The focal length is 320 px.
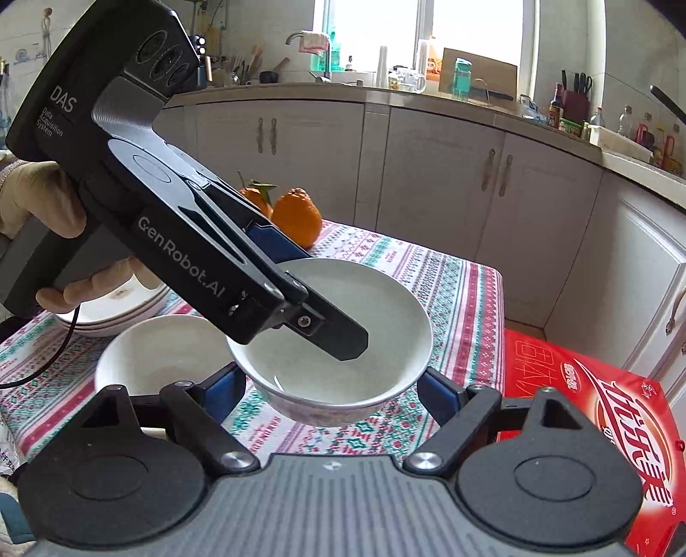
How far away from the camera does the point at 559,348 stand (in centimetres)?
35.7

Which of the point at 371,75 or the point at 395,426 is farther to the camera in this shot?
the point at 371,75

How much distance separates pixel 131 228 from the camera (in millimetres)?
76

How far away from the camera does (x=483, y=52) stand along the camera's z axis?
1073 millimetres

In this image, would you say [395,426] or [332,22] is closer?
[395,426]

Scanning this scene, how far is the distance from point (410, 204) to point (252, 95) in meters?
0.72

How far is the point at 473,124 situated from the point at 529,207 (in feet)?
1.08

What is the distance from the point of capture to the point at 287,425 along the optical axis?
248mm

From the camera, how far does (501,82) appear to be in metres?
1.02

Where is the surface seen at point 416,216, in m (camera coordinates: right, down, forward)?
(0.295, -0.275, 1.077)

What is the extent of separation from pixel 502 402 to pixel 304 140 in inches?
45.62

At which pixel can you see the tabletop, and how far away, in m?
[463,296], 0.429 m

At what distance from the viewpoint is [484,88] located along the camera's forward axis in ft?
3.44

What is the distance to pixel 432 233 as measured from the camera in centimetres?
108.6

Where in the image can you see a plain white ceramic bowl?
(343, 300)

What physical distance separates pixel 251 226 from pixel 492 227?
101.1cm

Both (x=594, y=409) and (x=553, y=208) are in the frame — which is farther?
(x=553, y=208)

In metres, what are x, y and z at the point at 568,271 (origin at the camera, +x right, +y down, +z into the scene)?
(0.865, -0.083, 0.933)

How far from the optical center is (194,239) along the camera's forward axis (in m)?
0.08
